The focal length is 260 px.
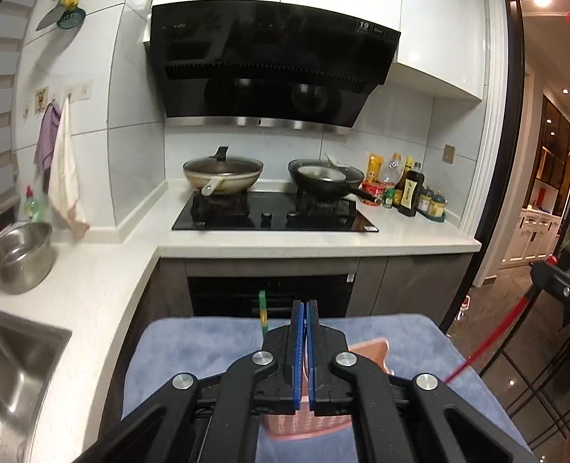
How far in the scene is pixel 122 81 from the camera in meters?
0.585

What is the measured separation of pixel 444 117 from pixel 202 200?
1.335 m

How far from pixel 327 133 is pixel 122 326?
1205mm

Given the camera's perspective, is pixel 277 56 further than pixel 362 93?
No

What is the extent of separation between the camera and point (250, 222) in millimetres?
938

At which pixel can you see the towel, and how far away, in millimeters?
(187, 345), 479 millimeters

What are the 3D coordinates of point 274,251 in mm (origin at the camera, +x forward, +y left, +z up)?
(803, 34, -63)

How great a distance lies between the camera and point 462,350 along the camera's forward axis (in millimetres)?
1329

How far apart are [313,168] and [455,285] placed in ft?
2.939

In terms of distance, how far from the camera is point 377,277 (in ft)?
3.068

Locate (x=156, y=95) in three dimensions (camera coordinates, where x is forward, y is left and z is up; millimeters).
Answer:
(902, 564, 583)

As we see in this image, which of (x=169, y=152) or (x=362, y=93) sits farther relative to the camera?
(x=169, y=152)

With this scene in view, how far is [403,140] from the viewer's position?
131.8cm

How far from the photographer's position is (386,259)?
0.905 m

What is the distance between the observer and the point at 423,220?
1.157 meters

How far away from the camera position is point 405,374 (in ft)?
1.363

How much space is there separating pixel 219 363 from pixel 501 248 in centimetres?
266.1
